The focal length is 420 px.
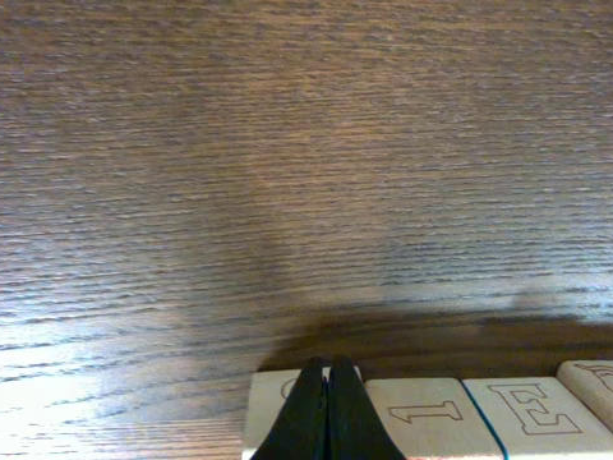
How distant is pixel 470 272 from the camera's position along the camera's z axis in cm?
11.5

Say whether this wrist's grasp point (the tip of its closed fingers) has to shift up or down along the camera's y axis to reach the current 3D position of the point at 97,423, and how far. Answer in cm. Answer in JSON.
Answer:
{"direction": "down", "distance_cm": 2.4}

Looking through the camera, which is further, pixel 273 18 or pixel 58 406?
pixel 58 406

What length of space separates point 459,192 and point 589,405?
71 millimetres

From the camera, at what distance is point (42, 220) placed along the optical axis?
0.360 ft

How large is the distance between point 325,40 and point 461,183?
0.166 ft

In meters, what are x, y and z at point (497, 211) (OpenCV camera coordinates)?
(0.053, -0.005, 0.111)

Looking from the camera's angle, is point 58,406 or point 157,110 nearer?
point 157,110

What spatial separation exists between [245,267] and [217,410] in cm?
4.7

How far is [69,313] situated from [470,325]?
113 millimetres

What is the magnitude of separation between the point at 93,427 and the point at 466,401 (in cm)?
11.0

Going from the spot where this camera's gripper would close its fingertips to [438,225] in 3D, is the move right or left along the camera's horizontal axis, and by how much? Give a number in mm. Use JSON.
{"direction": "right", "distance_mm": 31}

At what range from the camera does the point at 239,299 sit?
0.116 meters

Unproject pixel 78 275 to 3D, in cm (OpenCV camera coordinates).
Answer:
(-6.1, 1.2, 11.4)

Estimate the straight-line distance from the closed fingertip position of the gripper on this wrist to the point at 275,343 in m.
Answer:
0.029

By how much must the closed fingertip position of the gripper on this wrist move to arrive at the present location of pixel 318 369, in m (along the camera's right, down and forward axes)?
(-0.002, -0.005, -0.010)

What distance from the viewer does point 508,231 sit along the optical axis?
112 millimetres

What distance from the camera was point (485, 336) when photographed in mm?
121

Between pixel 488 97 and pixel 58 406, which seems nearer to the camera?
pixel 488 97

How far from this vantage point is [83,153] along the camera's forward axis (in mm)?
106

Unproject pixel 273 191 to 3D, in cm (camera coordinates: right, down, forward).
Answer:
(-0.8, -1.0, 10.8)

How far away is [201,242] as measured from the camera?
4.40 inches

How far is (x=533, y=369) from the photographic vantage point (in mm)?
124

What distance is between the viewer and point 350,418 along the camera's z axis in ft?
0.216

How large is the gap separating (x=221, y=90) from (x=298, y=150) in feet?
0.076
